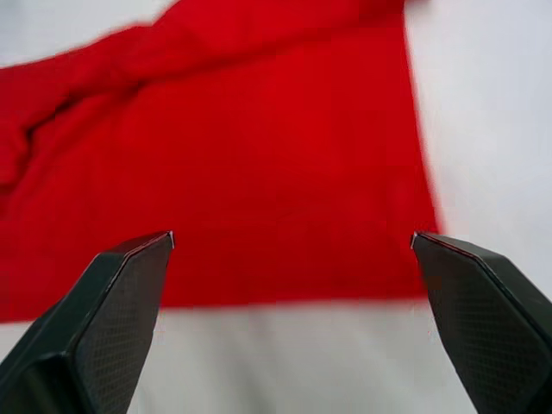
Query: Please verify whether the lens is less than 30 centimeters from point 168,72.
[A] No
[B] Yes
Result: [B] Yes
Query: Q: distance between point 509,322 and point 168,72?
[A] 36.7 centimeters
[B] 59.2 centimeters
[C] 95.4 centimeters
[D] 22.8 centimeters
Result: [D] 22.8 centimeters
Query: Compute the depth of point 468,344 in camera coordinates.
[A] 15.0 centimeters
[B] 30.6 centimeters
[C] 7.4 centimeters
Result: [C] 7.4 centimeters
